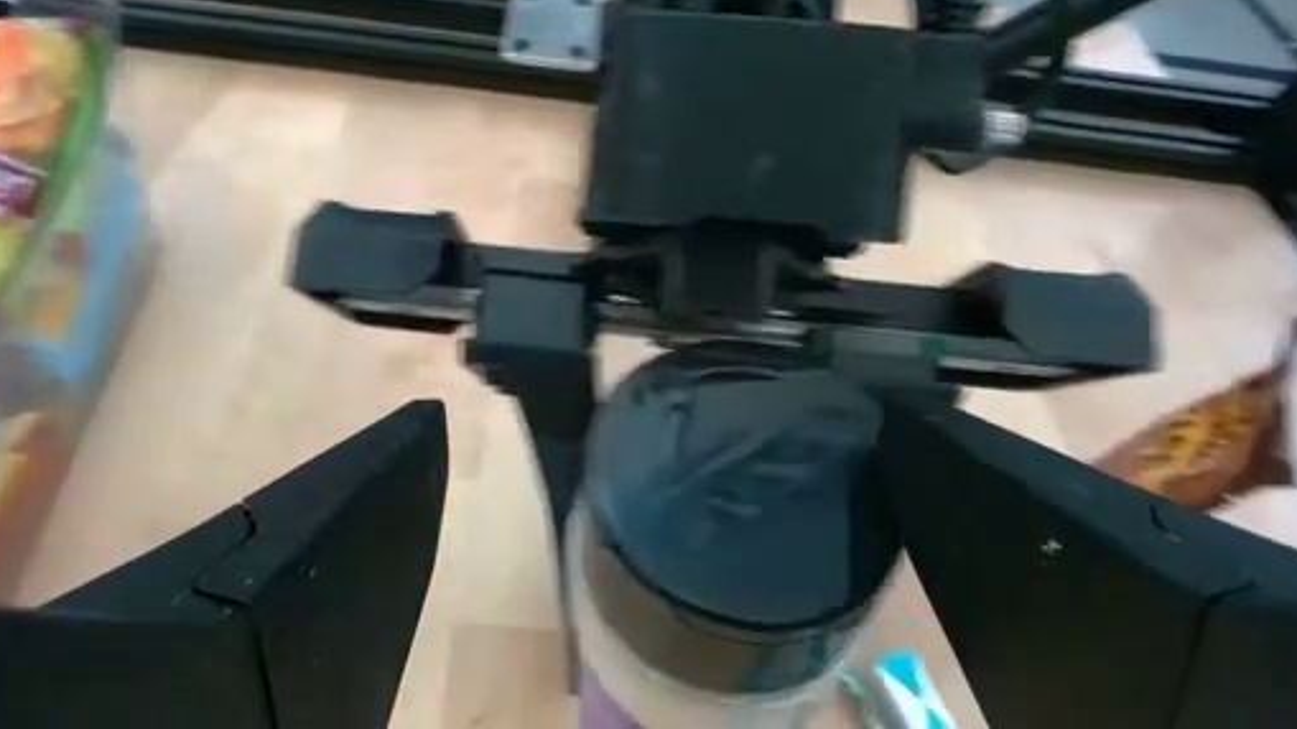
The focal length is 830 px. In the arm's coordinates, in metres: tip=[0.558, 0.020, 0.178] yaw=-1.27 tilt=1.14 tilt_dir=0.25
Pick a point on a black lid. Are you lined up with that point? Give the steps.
Black lid: pixel (735, 488)
Spot straight below the gripper: (660, 426)
Error right in the picture ≈ 0.009 m
Error up in the picture ≈ -0.008 m
Picture right, in the arm's axes = (cos(yaw), sin(yaw)) = (cos(-1.27), sin(-1.27)) = (0.296, -0.955)
Picture up, in the arm's axes = (-sin(yaw), cos(yaw)) = (0.955, 0.296)
Move = error right × picture right + error up × picture up = 0.009 × (0.296, -0.955) + (-0.008) × (0.955, 0.296) = (-0.005, -0.011) m
New position = tip + move = (0.558, 0.020) + (-0.005, -0.011) = (0.553, 0.009) m
Length of the move = √((-0.005)² + (-0.011)²) = 0.012 m
Lined up (within 0.02 m)? 0.012 < 0.02, so yes
